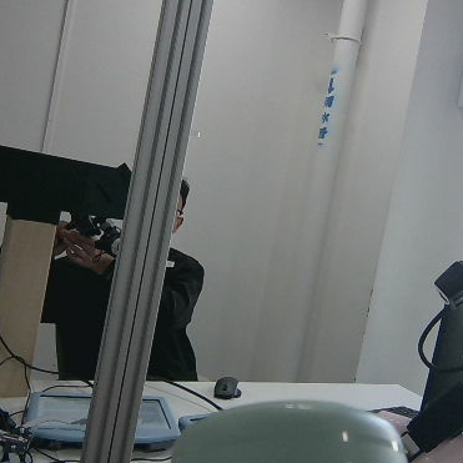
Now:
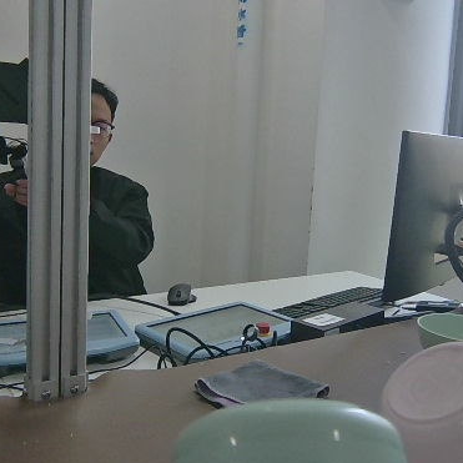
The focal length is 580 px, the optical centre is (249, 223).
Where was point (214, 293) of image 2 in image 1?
[258, 391]
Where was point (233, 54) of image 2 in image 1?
[312, 152]
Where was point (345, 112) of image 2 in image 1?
[413, 221]
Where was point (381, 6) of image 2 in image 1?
[461, 124]
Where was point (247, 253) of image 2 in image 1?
[301, 343]
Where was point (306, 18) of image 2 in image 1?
[386, 128]
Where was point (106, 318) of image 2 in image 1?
[155, 406]
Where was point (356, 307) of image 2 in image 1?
hidden
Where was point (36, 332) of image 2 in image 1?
[93, 434]
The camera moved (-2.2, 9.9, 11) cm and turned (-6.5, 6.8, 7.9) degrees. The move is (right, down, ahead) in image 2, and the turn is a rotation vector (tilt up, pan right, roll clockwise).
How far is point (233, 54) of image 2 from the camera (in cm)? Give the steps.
Match in image 1: (312, 152)
Lens distortion: small
Corrected for the turn = (312, 152) rotated by (6.5, -6.8, -7.9) degrees = (229, 81)
Disparity in y = 81 - 54 = 27 px
Pixels from centre = 81 - 223 = -142 px
Depth = (focal length * move down - pixels from centre * move ahead) / disparity = (580 * 9.9 - (-142) * 11) / 27 = (5742 - (-1562)) / 27 = 7304 / 27 = 270.5 cm
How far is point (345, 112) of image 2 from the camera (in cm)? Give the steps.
Match in image 1: (413, 221)
Lens distortion: small
Corrected for the turn = (413, 221) rotated by (6.5, -6.8, -7.9) degrees = (336, 138)
Disparity in y = 138 - 112 = 26 px
Pixels from centre = 138 - 223 = -85 px
Depth = (focal length * move down - pixels from centre * move ahead) / disparity = (580 * 9.9 - (-85) * 11) / 26 = (5742 - (-935)) / 26 = 6677 / 26 = 256.8 cm
